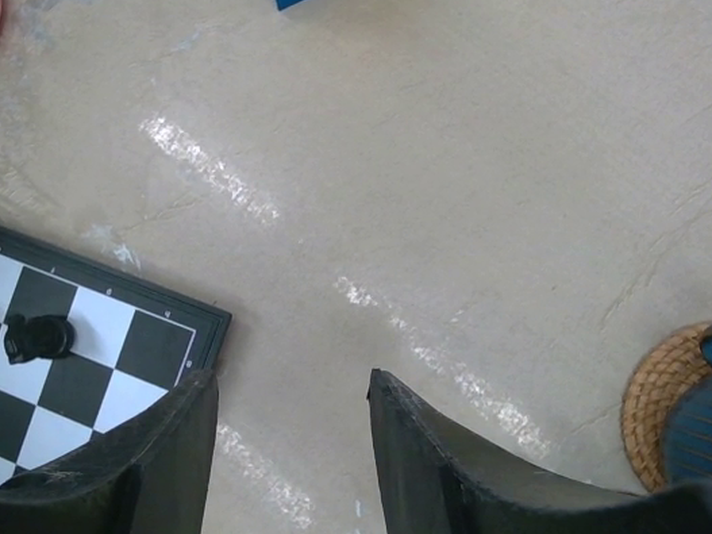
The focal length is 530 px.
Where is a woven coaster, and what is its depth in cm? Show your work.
Position in the image: (674, 367)
Edges: (633, 466), (690, 326)
Apparent size = √((690 - 633)² + (466 - 326)²) = 151 px
True size ≈ 7.8 cm
Distance = focal length × true size / apparent size = 530 × 7.8 / 151 = 27.4 cm
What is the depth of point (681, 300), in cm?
27.5
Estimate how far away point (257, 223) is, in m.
0.30
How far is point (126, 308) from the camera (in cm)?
28.9
